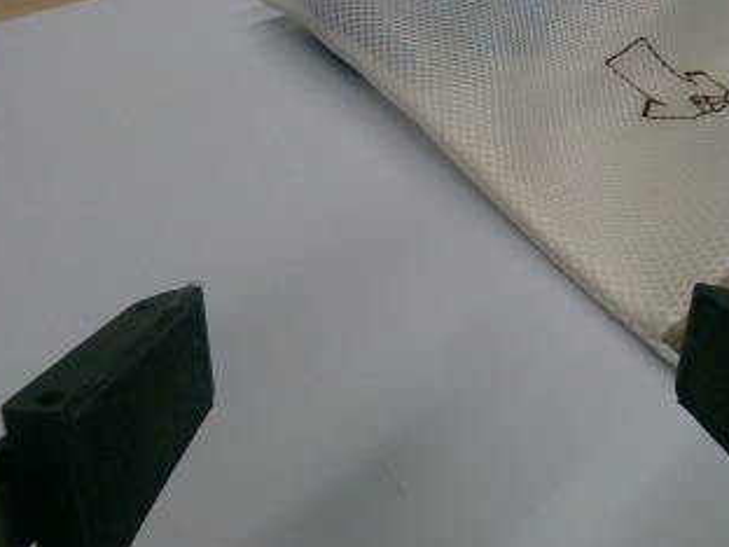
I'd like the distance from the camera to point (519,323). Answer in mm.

176 mm.

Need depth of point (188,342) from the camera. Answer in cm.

8.6 cm.

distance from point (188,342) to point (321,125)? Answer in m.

0.188 m.

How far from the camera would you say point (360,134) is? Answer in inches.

9.7 in.

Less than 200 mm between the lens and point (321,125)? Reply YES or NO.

NO.

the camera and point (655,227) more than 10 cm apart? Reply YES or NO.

YES.

